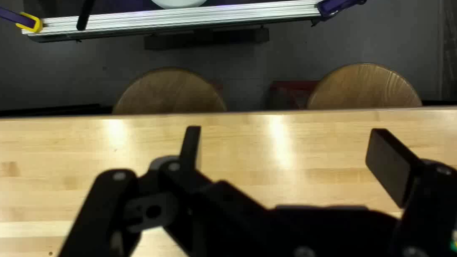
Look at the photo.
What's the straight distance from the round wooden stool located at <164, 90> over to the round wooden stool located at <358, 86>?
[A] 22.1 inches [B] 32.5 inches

A

